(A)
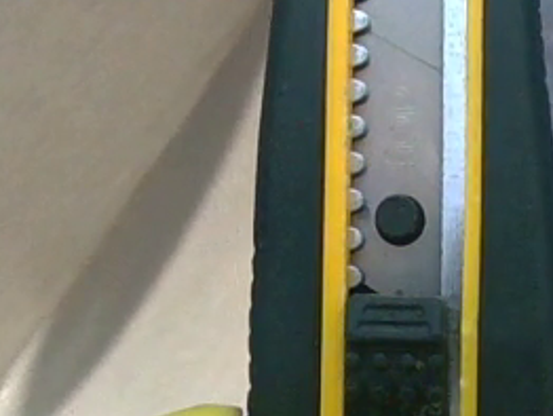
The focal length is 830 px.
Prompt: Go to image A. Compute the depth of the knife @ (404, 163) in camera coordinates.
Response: roughly 8.8 centimetres

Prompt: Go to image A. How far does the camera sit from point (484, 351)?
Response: roughly 8.0 centimetres

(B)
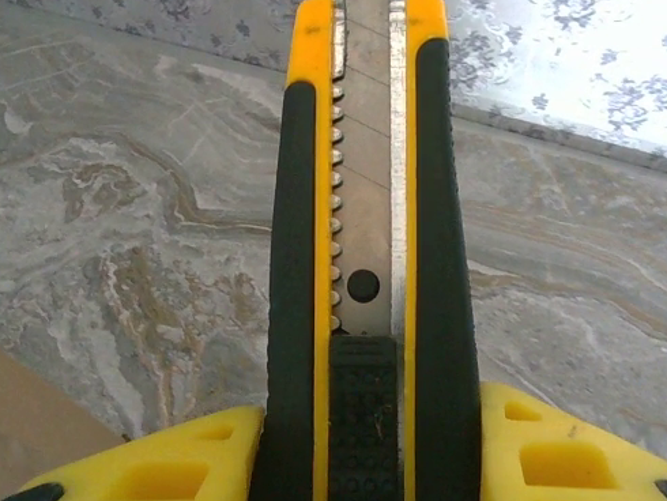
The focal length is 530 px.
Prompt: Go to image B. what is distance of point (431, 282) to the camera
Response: roughly 8.2 centimetres

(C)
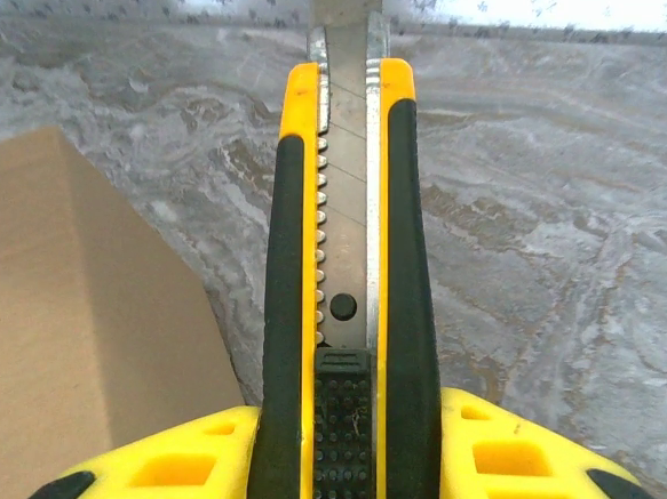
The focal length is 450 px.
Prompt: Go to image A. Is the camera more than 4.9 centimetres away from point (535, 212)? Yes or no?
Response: yes

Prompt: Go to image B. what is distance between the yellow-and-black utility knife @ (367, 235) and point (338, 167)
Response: roughly 1.4 centimetres

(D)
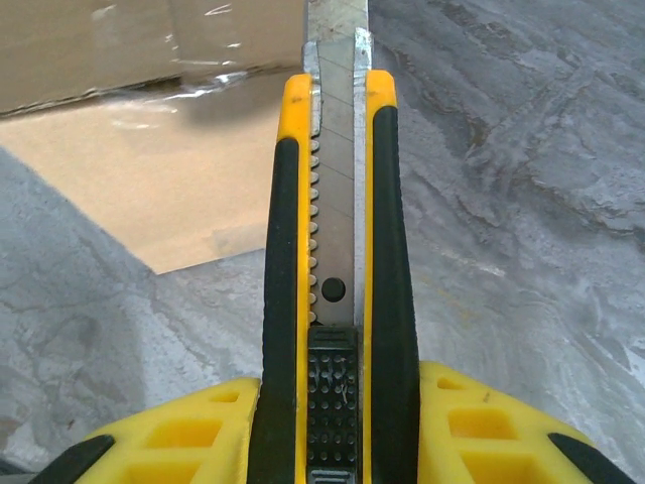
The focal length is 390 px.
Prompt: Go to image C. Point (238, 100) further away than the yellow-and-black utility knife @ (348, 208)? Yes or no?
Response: yes

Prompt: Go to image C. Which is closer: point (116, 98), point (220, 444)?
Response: point (220, 444)

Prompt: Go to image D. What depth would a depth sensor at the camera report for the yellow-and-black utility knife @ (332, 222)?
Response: roughly 9.2 centimetres

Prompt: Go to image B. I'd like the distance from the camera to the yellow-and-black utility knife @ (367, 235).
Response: roughly 9.0 centimetres

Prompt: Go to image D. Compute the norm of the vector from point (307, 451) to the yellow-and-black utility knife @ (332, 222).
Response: roughly 4.9 centimetres

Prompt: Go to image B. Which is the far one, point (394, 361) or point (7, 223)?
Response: point (7, 223)

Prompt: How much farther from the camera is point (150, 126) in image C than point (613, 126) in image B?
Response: 8.6 centimetres

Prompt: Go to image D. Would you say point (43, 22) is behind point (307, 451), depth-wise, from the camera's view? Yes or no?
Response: yes

